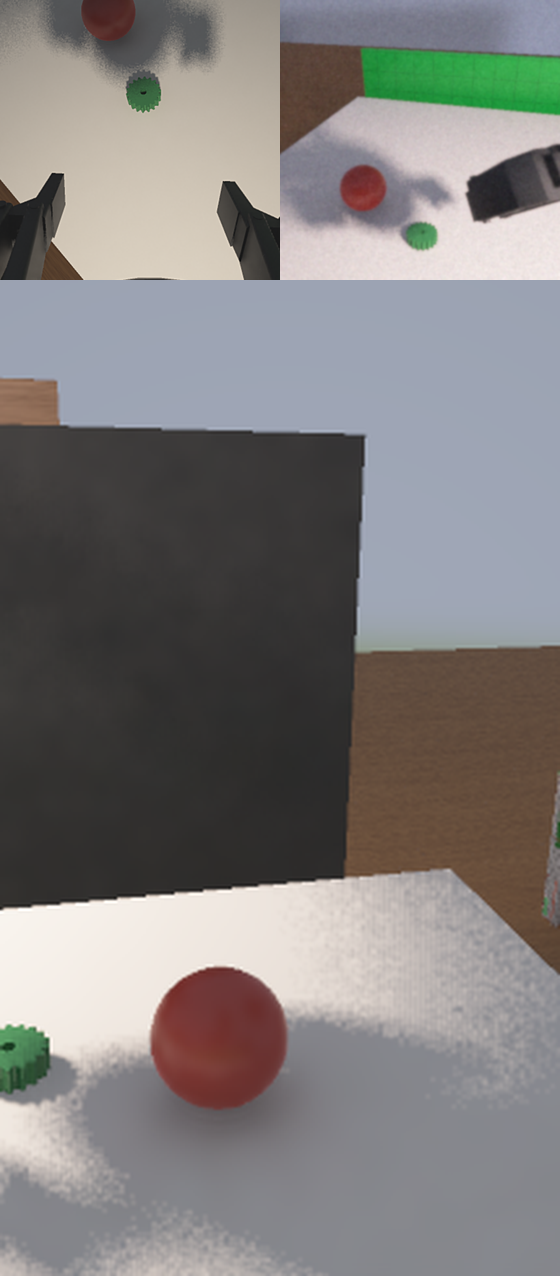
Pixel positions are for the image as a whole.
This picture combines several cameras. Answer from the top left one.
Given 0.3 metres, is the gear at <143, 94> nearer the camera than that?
No.
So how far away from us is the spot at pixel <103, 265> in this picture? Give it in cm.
I'd estimate 31.2 centimetres.
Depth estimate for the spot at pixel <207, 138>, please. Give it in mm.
Depth: 349 millimetres.
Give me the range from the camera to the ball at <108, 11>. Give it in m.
0.349 metres.
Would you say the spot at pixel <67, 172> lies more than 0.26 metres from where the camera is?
Yes.
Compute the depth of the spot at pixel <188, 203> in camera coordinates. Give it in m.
0.326 metres from the camera.
